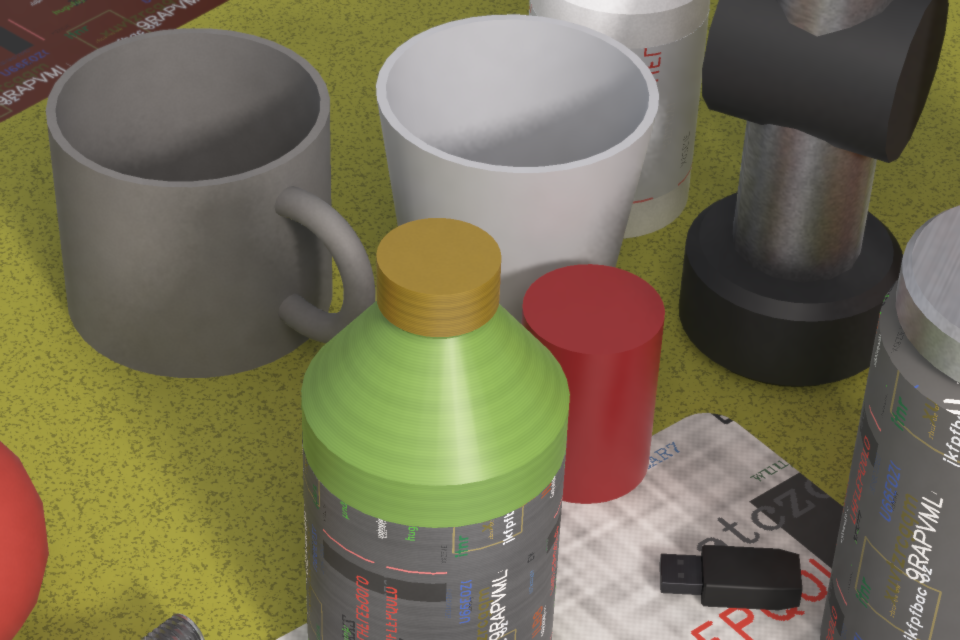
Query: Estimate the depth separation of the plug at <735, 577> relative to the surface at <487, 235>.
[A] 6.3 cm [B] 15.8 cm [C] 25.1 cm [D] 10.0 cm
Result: D
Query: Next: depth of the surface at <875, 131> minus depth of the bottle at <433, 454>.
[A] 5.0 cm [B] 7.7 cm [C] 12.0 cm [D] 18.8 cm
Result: C
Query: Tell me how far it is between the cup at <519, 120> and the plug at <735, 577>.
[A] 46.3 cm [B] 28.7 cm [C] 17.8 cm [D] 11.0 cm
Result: C
